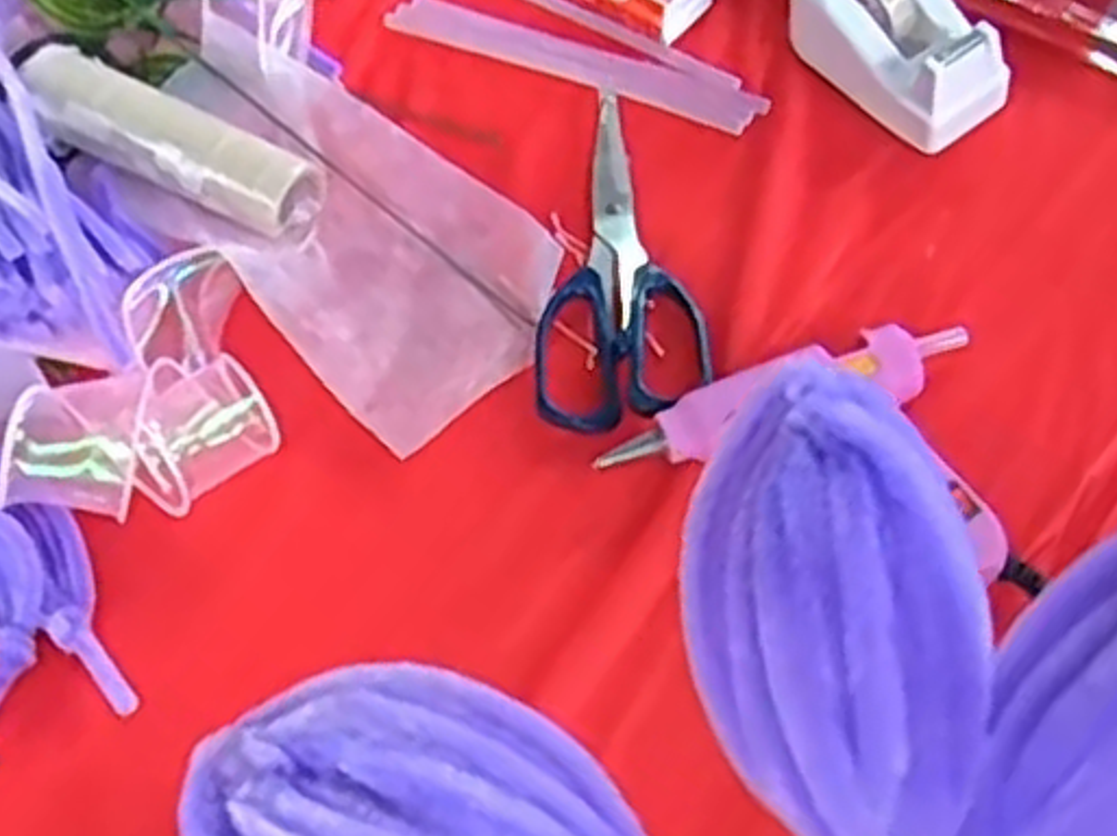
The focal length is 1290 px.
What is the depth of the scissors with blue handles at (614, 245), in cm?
54.2
